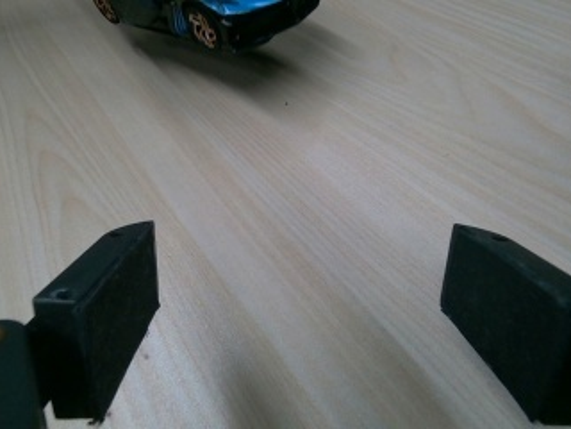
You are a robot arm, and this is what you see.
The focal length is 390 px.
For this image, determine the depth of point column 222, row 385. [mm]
roughly 118 mm

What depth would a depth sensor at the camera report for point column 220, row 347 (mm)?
roughly 125 mm

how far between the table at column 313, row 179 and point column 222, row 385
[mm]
roughly 86 mm

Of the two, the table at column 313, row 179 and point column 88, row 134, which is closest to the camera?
the table at column 313, row 179

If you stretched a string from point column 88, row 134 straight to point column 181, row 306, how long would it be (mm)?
roughly 118 mm

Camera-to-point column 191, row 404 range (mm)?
roughly 115 mm

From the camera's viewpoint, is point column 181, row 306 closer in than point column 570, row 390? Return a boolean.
false

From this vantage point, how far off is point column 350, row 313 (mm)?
roughly 127 mm

